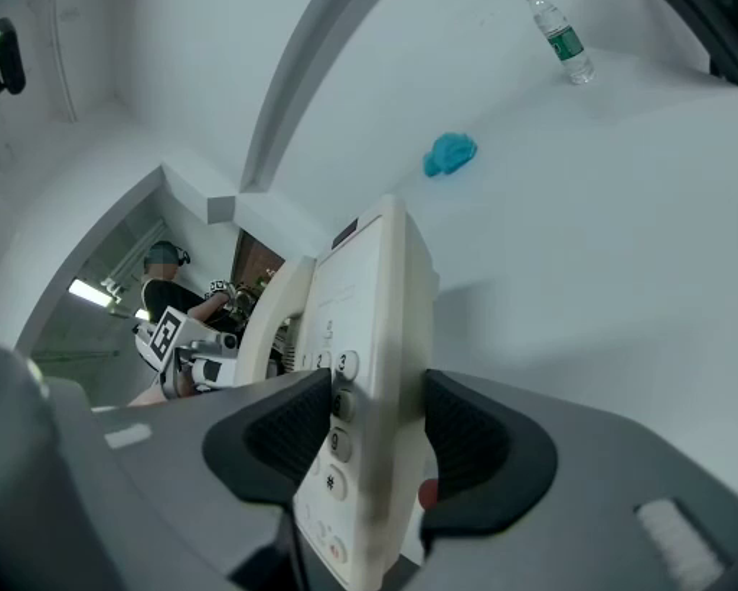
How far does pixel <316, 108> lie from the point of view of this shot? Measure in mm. 812
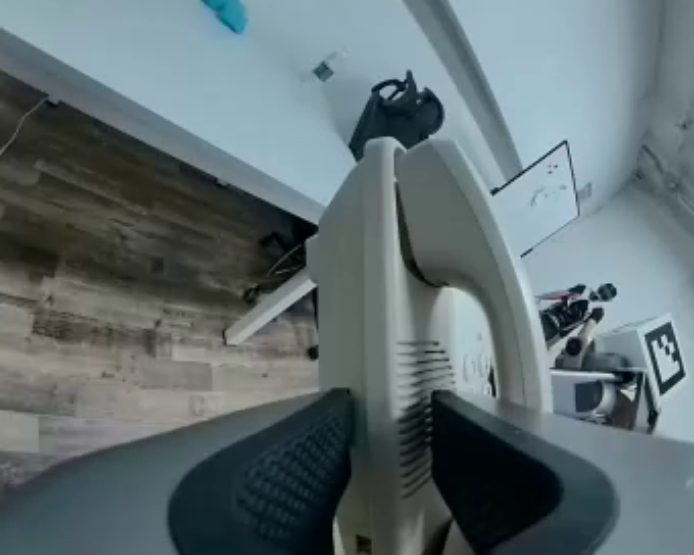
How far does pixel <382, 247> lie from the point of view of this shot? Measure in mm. 105
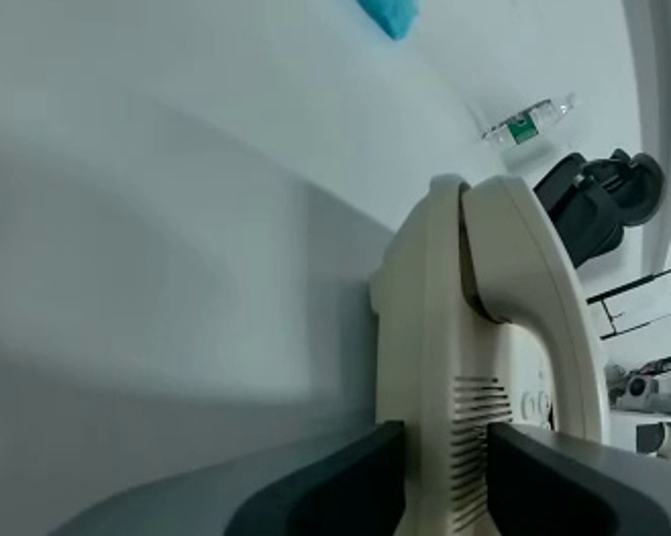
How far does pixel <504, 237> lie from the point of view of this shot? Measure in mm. 92
